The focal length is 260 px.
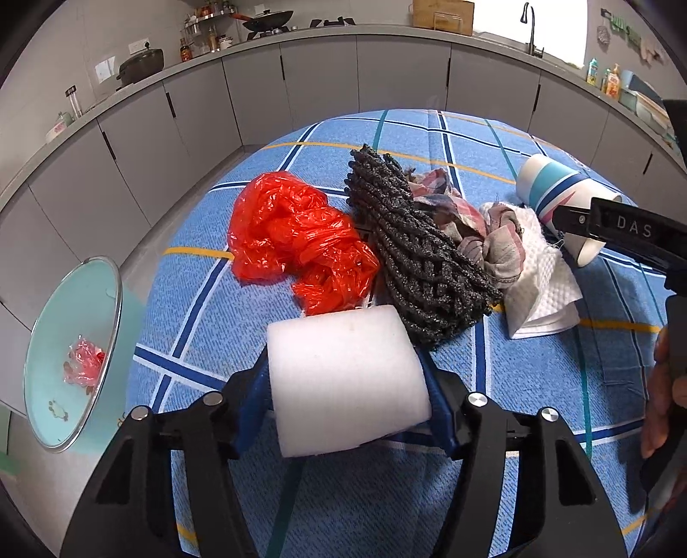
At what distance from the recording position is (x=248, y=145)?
1.52 meters

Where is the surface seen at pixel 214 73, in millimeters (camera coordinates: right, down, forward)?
(-740, -1198, 1023)

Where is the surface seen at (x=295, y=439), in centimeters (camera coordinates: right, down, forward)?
(-1.6, 5.2, 7.6)

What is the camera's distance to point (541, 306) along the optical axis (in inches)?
4.52

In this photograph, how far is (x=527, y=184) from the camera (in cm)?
16.9

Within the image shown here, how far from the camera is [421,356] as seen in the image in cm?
10.1

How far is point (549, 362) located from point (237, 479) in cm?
16.8

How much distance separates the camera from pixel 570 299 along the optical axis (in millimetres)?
105

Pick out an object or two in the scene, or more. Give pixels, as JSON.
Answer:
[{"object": "faucet", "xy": [532, 34]}, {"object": "wok", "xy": [266, 17]}]

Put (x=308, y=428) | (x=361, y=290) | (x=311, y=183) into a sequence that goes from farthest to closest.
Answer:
(x=311, y=183) > (x=361, y=290) > (x=308, y=428)

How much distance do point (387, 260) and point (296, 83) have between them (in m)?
1.45

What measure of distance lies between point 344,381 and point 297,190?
0.320 ft

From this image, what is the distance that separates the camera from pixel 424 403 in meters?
0.08

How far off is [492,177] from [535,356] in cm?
18.6

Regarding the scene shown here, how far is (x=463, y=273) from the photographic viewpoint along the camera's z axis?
104 mm

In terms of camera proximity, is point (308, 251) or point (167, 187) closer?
point (308, 251)

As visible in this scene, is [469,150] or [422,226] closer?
[422,226]

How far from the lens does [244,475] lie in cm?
8.2
